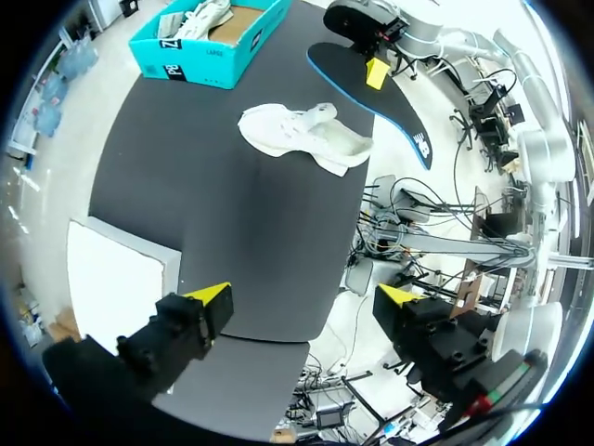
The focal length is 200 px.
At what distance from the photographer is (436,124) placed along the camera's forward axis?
1812mm

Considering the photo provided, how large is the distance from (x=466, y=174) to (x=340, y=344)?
110.78 inches

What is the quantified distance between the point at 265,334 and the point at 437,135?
8.483 feet

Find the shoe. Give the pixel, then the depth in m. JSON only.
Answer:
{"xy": [302, 138], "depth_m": 0.347}

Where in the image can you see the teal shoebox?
(205, 47)

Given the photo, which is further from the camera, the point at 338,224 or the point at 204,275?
the point at 338,224

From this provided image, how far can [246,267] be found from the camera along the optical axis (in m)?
0.410

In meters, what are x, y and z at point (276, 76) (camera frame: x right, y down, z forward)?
(-0.066, -0.370, 0.411)

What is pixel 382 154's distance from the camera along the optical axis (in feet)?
4.866

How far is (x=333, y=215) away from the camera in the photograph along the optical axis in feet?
1.553

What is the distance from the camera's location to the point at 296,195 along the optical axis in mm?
441

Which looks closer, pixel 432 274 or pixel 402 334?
pixel 402 334

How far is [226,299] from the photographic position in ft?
0.301

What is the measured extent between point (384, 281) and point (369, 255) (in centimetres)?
19.6

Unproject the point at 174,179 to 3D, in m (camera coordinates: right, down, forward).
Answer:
(-0.275, -0.083, 0.352)

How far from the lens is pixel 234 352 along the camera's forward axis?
40.0 centimetres

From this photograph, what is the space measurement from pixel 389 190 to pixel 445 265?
1.574 meters

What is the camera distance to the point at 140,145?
31.5 centimetres

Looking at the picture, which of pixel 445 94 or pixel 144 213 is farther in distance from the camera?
pixel 445 94

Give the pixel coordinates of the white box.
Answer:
(112, 280)
